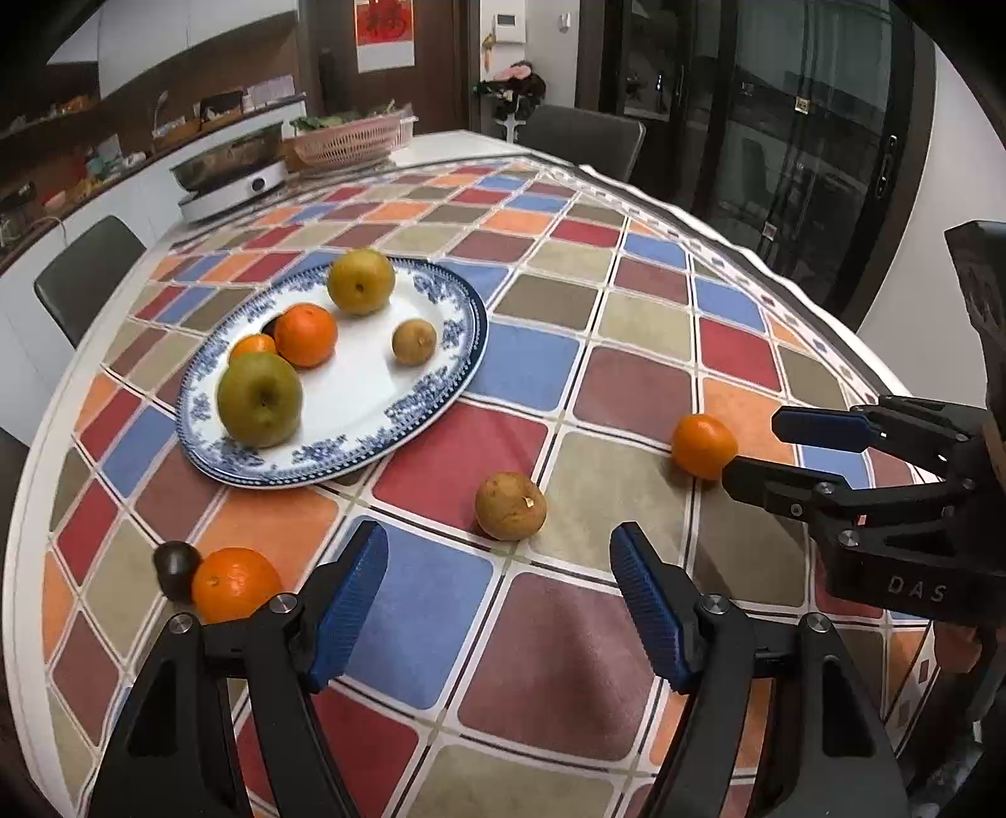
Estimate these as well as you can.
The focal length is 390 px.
Query: Going by the photo, to move the dark fruit near (180, 555) to where the brown round fruit near (511, 506) is, would you go right or left?
Result: right
Query: With respect to the dark fruit near (180, 555), is the blue-and-white plate near (364, 404) on the right or the left as seen in the photo?
Result: right
Query: Vertically in the image, from the dark fruit near (180, 555) to the blue-and-white plate near (364, 404): up or down?
Result: up
Query: Estimate the width of the brown round fruit near (511, 506): is it above 1 cm? (Y/N)
Result: Y
